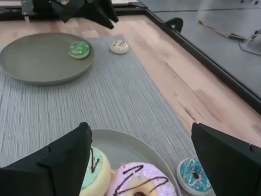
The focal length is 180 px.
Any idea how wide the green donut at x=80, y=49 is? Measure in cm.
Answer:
Close to 4.9 centimeters.
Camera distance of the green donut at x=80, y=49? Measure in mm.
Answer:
411 millimeters or so.
